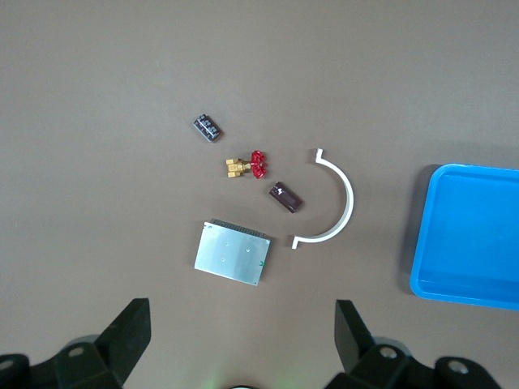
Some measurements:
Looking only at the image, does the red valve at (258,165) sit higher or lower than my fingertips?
higher
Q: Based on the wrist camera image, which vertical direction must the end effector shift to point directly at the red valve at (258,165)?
up
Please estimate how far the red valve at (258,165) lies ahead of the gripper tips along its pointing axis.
414 millimeters
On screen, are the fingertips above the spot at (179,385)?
yes
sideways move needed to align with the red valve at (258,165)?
right 3 millimeters
